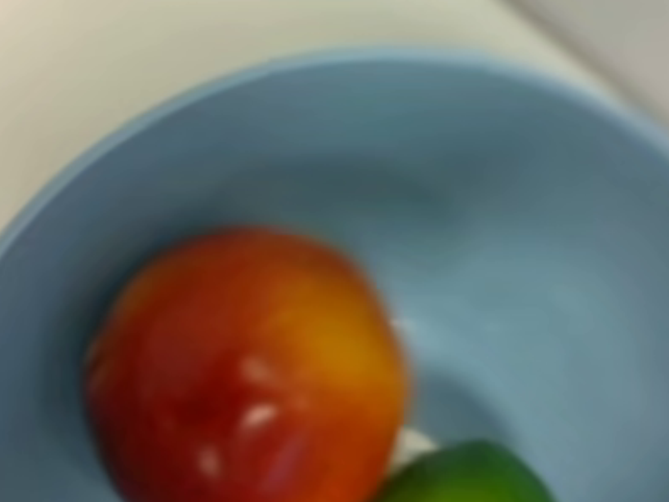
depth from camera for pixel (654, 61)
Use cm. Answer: I'd say 31.9 cm.
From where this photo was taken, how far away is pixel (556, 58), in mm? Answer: 349 mm, roughly.
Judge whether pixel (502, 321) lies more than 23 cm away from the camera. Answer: yes
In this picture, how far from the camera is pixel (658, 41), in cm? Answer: The depth is 31.2 cm.
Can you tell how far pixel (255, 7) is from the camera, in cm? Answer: It's roughly 35.6 cm from the lens.
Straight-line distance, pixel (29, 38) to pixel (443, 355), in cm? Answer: Just about 18.0 cm.
